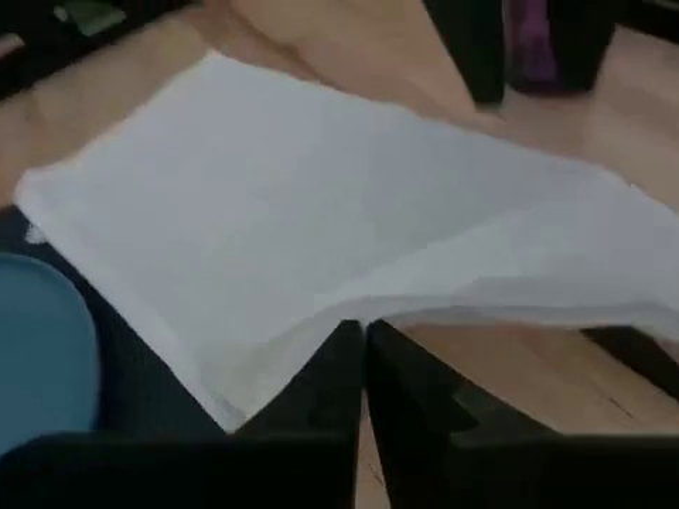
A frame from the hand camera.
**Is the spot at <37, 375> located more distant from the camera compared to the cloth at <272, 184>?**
no

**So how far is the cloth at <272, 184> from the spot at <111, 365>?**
about 152 millimeters

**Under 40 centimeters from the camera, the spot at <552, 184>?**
yes

